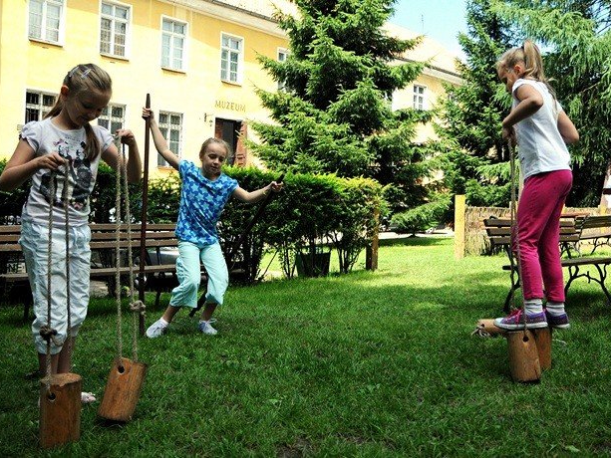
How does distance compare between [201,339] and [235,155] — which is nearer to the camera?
[201,339]

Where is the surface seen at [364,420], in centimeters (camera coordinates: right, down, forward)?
(29, 94, 330)

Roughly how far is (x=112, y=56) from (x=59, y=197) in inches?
790

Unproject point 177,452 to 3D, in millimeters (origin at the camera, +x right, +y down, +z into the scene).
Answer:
(-551, 968, 2928)

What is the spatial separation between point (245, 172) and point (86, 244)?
5.65 m

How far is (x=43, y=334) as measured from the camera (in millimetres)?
3252

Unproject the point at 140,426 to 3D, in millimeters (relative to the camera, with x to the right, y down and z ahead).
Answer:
(-786, 941, 3225)

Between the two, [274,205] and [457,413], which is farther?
[274,205]

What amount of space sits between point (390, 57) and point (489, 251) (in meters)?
8.33

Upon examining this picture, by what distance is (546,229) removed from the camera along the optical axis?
4.70 m

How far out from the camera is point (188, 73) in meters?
24.1

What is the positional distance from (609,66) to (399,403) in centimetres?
2081

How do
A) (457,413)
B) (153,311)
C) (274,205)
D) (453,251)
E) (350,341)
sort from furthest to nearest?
1. (453,251)
2. (274,205)
3. (153,311)
4. (350,341)
5. (457,413)

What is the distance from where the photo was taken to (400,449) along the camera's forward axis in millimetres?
2946

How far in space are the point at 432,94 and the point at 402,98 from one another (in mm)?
2037

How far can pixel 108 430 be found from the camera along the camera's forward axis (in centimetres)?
320

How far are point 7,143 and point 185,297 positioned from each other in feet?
55.3

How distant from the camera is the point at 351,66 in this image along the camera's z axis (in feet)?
65.5

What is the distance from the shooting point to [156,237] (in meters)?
7.64

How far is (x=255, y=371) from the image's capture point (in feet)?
14.1

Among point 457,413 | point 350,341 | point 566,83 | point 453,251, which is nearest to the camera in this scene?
point 457,413

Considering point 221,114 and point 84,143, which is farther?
point 221,114

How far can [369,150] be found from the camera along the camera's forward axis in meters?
20.1
